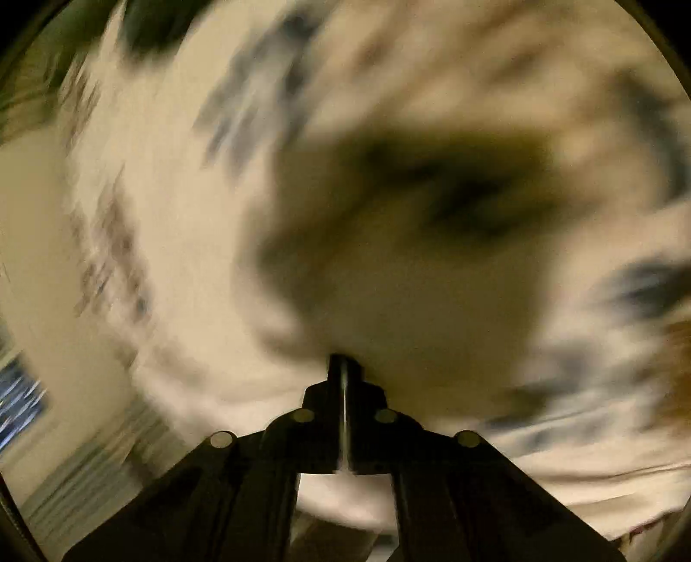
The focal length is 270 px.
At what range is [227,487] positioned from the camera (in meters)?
0.05

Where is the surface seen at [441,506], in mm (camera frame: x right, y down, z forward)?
(21, 45, 40)

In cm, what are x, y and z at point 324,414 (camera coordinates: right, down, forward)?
(-0.5, 3.7, 7.4)

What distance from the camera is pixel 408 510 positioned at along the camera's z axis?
0.132 ft

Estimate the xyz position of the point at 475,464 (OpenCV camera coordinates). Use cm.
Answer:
(3.3, 4.2, 4.9)

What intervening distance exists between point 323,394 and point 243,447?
33 millimetres

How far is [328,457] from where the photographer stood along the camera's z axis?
60mm

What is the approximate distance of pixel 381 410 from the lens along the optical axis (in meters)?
0.07

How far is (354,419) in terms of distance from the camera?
0.07 m

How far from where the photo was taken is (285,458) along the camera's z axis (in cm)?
5.7

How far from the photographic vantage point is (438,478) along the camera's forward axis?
0.05 metres

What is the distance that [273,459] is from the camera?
56 millimetres

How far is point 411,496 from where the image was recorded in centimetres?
4.4

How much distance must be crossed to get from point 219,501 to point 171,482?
0.050 ft
